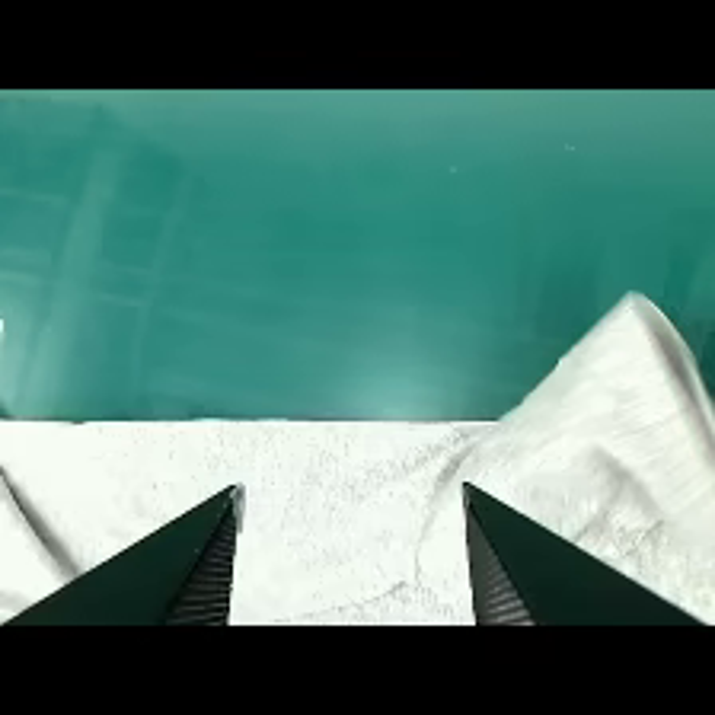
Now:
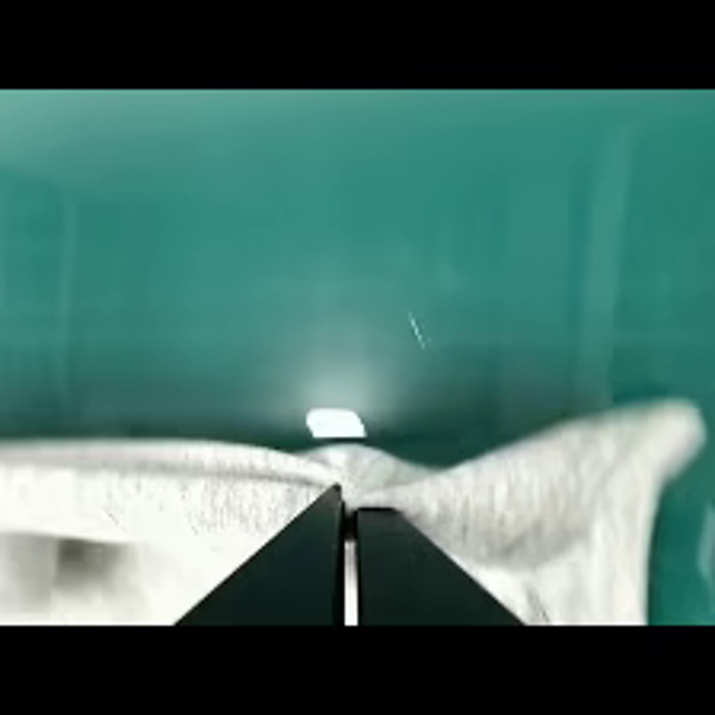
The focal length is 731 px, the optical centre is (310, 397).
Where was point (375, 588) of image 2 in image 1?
on the gripper
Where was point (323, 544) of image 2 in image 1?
on the gripper
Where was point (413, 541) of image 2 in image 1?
on the gripper
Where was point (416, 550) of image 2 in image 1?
on the gripper
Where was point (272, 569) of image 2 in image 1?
on the gripper
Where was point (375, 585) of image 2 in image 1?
on the gripper
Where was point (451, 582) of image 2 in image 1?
on the gripper
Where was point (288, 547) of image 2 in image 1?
on the gripper
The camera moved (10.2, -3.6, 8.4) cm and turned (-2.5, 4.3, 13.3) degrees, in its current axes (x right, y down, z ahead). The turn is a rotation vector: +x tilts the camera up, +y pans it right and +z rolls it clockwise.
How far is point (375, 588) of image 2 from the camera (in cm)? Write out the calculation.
In image 1: it moves with the camera, so can't triangulate
Estimated depth ~ 12.2 cm
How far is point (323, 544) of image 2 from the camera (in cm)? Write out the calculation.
In image 1: it moves with the camera, so can't triangulate
Estimated depth ~ 13.2 cm
